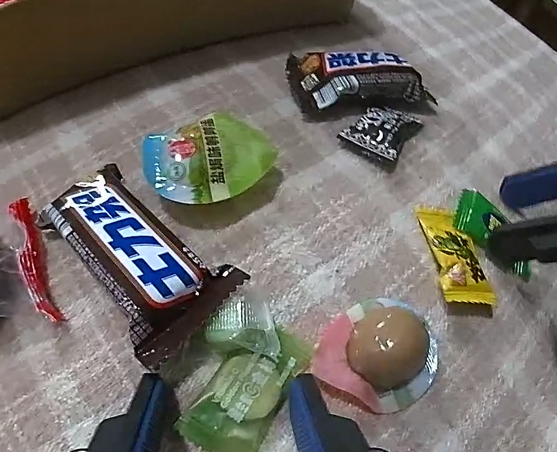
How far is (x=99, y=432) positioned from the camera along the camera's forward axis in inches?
3.14

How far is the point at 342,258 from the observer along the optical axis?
151mm

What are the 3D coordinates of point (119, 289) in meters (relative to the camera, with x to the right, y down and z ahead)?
(-0.047, 0.018, 0.111)

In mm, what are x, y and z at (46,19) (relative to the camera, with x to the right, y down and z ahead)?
(-93, -92, 132)

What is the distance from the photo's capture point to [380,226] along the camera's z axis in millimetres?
163

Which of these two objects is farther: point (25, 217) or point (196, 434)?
point (25, 217)

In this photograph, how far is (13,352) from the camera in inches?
4.35

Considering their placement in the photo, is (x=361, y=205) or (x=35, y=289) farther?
(x=361, y=205)

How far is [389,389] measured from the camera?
0.412 feet

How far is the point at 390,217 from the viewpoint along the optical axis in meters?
0.17

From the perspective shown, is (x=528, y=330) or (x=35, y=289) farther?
(x=528, y=330)

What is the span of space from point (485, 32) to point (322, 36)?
0.19 metres

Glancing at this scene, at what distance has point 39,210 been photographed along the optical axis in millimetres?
141

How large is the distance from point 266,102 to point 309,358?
0.12m

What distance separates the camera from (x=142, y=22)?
0.17 m

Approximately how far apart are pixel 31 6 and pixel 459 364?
22.2 cm

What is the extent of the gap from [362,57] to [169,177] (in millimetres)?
125

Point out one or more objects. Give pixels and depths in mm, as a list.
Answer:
- pale green sweet (246, 402): 113 mm
